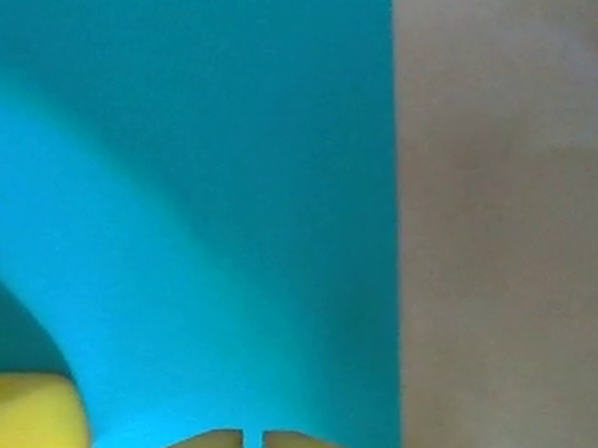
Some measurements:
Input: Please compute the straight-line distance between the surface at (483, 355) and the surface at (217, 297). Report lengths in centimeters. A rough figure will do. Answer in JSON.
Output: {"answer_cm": 4}
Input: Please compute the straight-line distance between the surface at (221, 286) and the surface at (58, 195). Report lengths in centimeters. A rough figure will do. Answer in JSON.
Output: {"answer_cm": 3}
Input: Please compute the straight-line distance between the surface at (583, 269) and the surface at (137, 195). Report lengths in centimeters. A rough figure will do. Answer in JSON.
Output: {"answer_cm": 6}
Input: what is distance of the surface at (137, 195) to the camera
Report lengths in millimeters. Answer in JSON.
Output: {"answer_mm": 105}
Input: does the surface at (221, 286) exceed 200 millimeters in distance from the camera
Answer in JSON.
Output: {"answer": false}
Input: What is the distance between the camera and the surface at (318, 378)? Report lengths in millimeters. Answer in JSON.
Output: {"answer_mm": 98}
